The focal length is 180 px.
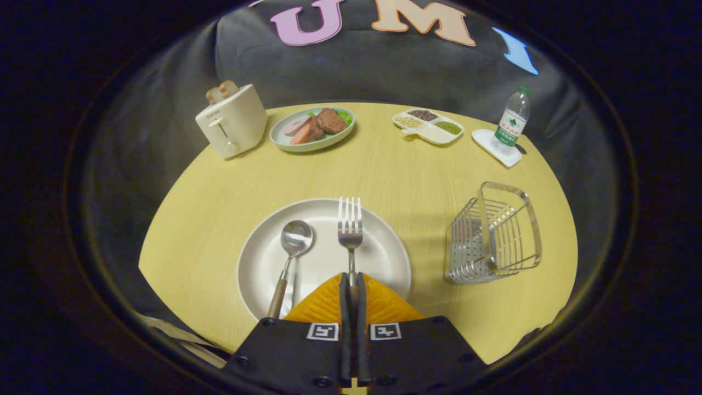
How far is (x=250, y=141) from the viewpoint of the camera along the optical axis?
367mm

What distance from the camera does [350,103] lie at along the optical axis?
0.524 metres

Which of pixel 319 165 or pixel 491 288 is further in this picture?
pixel 319 165

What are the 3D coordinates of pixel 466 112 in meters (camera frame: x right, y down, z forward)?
(0.408, -0.385, 0.477)

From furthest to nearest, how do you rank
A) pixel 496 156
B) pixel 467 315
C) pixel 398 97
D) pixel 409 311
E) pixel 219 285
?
pixel 398 97 → pixel 496 156 → pixel 219 285 → pixel 467 315 → pixel 409 311

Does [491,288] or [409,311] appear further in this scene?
[491,288]

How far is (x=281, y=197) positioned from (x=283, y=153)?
0.142 metres

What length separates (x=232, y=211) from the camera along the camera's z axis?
0.283 m

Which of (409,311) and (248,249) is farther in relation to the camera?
(248,249)

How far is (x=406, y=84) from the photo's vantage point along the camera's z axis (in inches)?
18.24

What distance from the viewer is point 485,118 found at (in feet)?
1.502

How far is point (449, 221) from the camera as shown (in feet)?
0.810

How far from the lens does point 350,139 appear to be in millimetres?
383

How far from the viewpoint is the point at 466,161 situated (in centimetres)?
31.9

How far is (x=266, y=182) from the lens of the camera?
0.320m

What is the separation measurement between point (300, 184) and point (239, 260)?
183 mm

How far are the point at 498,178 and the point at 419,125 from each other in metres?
0.235

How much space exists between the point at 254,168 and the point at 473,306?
1.626ft

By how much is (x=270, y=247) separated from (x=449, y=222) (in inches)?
10.48

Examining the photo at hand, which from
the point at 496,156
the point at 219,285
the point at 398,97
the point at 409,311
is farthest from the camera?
the point at 398,97

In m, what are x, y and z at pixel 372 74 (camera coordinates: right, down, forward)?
(0.060, -0.509, 0.455)

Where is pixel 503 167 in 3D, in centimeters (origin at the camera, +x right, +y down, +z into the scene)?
(34.7, -10.0, 30.4)

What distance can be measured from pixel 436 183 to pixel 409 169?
57 mm
